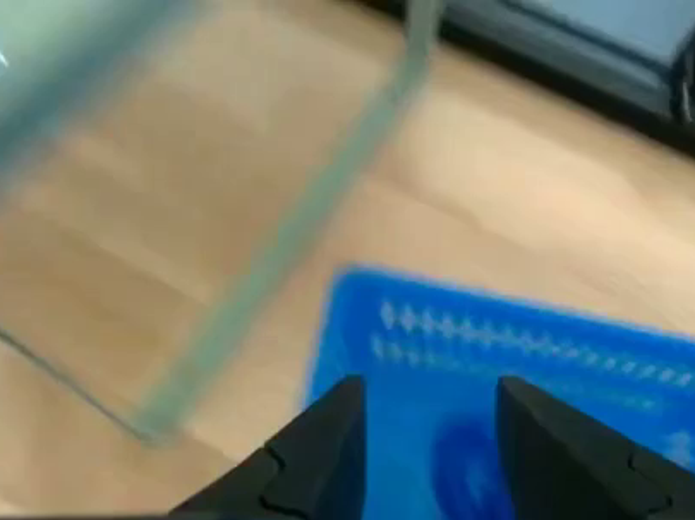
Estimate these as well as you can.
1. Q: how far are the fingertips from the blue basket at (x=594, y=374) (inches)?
~4.8 inches.
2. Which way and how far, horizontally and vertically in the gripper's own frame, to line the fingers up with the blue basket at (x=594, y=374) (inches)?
2.7 inches to the right, 1.6 inches down.
